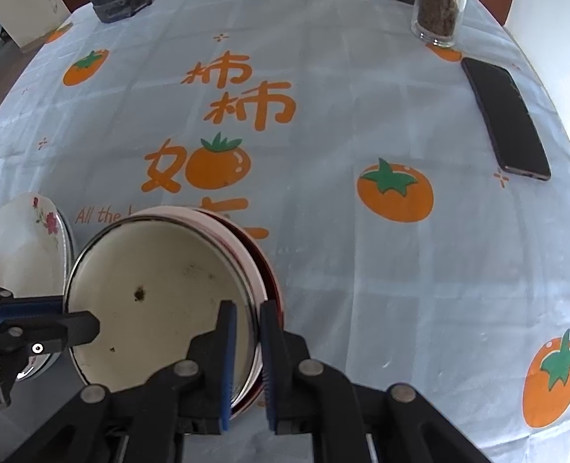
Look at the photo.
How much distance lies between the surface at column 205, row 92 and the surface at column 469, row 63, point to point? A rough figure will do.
314 millimetres.

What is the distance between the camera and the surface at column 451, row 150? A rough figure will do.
235 millimetres.

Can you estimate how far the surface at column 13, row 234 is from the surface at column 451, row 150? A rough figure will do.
428 millimetres.

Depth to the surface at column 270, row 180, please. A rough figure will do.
235 millimetres.

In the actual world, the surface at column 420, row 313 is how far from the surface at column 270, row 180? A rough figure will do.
150 millimetres.

